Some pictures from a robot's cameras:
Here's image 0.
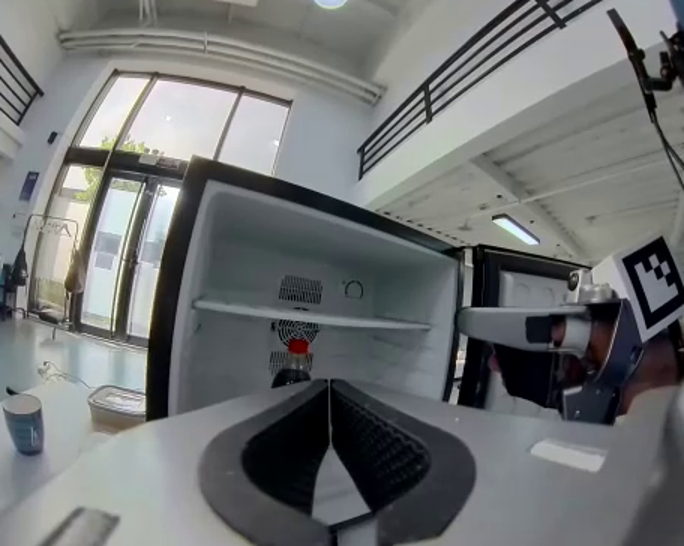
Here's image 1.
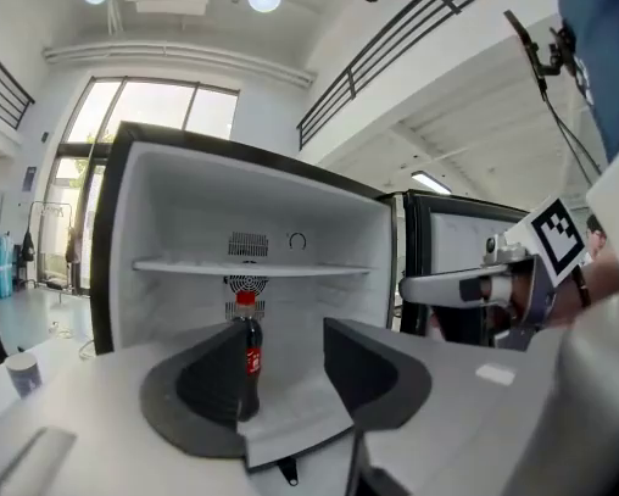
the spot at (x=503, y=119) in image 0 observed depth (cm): 116.7
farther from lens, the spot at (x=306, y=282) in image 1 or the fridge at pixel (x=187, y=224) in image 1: spot at (x=306, y=282) in image 1
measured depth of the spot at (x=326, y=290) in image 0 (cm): 46.6
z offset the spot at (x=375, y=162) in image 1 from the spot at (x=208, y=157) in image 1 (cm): 245.6
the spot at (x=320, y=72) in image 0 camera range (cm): 301.0
